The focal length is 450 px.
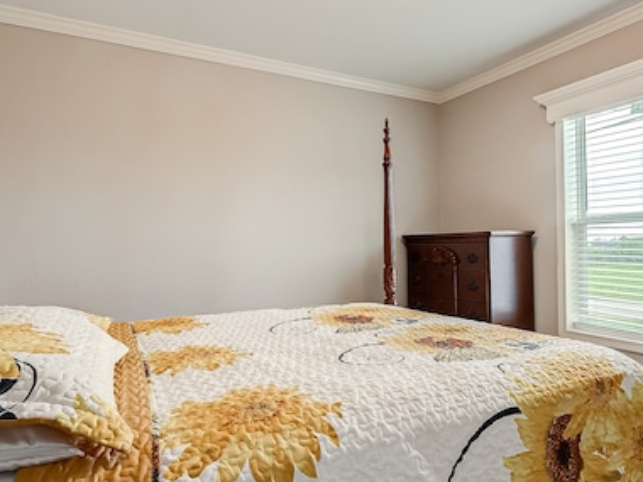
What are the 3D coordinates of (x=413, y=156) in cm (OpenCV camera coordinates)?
(78, -72, 383)

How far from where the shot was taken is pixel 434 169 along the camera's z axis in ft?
12.9

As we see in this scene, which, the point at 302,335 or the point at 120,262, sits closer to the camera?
the point at 302,335

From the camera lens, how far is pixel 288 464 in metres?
0.76

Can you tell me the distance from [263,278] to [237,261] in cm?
22

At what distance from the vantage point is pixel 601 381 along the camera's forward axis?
116 centimetres

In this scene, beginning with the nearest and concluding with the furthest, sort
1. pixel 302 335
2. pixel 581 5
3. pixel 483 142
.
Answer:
pixel 302 335
pixel 581 5
pixel 483 142

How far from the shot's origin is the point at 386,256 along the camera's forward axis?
2778 mm

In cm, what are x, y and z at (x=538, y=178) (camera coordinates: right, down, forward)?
(148, -43, 308)

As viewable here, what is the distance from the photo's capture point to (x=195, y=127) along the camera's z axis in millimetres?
2984

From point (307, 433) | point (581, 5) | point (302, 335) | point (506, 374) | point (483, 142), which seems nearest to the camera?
point (307, 433)

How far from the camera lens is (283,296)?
3.26m

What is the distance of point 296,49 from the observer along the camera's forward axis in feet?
10.0

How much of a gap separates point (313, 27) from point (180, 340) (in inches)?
81.1

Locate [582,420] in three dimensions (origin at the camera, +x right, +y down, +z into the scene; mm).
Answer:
(641, 439, 1108)

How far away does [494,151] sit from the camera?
3.41 m

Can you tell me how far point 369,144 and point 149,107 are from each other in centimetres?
167

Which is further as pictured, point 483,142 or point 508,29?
point 483,142

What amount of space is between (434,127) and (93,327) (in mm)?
3337

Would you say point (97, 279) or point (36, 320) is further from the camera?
point (97, 279)

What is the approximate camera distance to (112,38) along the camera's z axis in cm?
273

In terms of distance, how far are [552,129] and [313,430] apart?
2866mm

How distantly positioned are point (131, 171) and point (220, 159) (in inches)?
22.6
